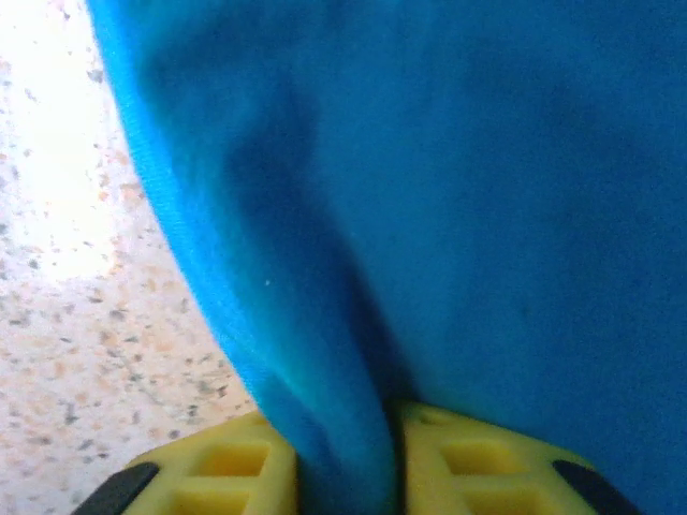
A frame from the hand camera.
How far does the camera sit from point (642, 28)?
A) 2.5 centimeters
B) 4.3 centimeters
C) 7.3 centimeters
C
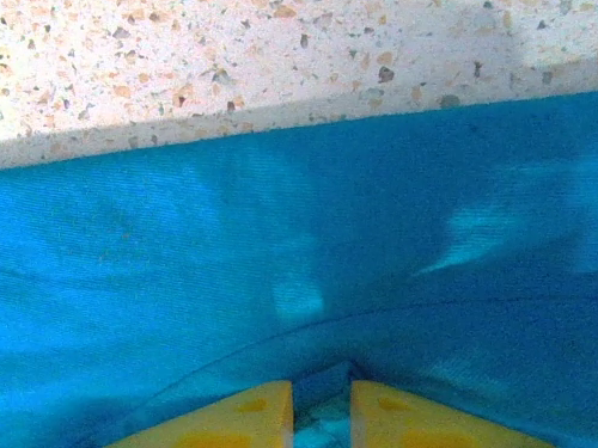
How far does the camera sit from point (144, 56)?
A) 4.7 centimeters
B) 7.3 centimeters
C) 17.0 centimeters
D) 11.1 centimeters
D
